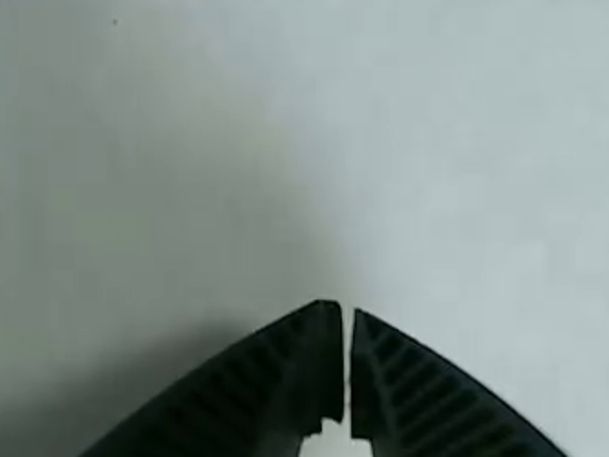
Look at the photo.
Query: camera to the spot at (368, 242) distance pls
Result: Roughly 15.0 centimetres.
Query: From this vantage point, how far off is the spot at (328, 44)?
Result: Somewhere near 15.1 centimetres.
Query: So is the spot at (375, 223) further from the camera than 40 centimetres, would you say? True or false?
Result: False.
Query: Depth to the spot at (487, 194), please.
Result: The depth is 15.0 centimetres.
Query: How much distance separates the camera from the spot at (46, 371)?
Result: It's about 14.8 centimetres away.
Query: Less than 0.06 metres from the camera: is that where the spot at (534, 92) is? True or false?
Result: False.
